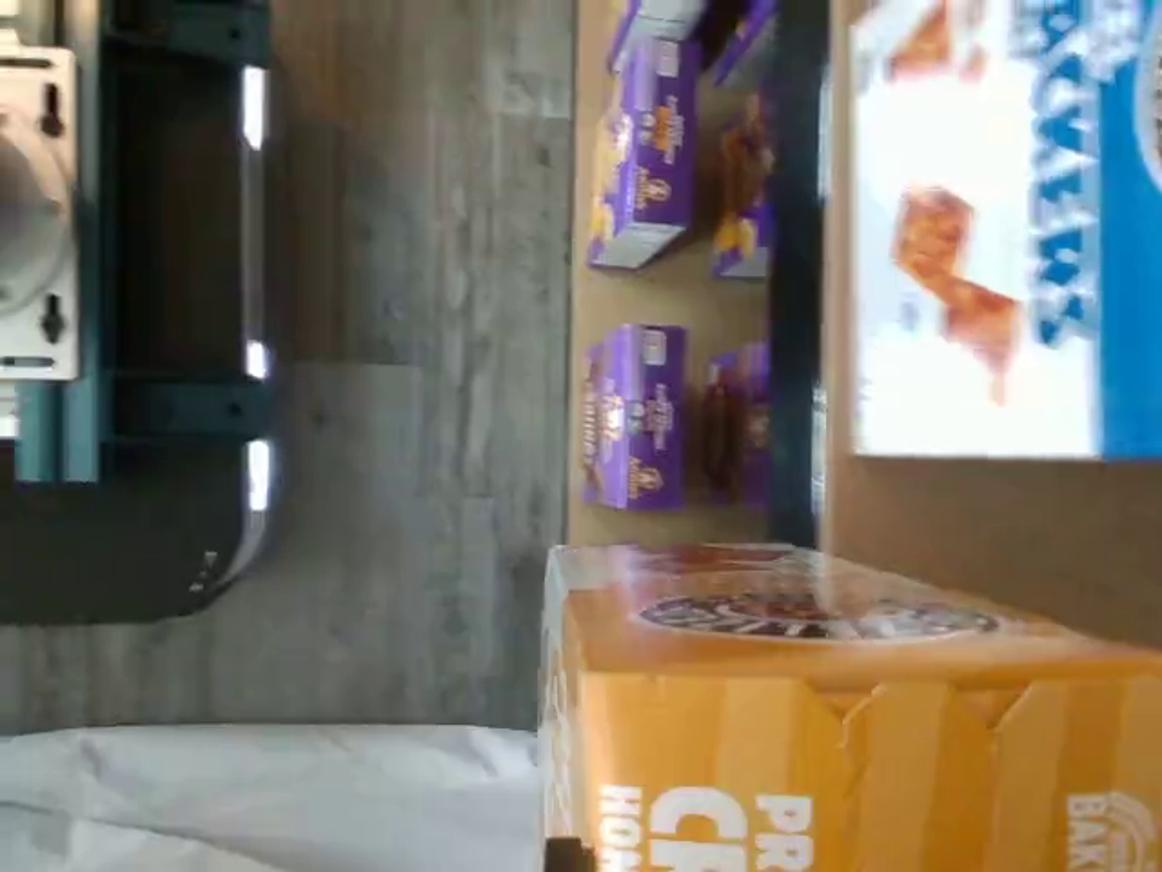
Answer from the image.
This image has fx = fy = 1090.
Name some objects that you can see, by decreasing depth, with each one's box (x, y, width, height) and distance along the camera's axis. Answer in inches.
- white plastic sheet: [0, 727, 539, 145], 39.2 in
- purple box: [714, 0, 65, 91], 37.8 in
- purple box: [712, 94, 63, 184], 36.7 in
- purple box: [739, 343, 33, 162], 35.1 in
- purple box: [588, 40, 113, 229], 32.3 in
- purple box: [597, 325, 89, 185], 32.0 in
- blue and white box: [852, 0, 310, 460], 10.6 in

